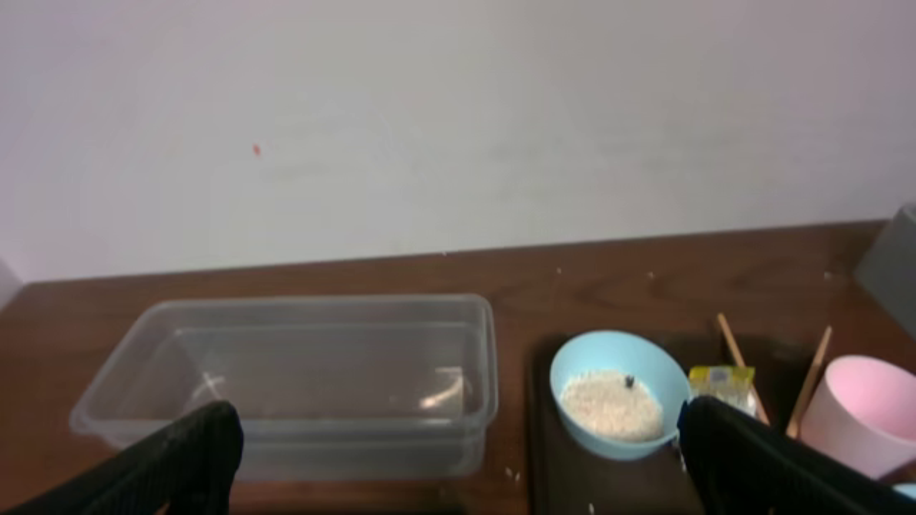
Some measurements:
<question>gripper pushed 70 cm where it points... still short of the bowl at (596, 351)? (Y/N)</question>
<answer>N</answer>
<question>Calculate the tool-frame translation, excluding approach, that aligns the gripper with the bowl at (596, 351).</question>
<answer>right: 13.3 cm; down: 21.1 cm</answer>
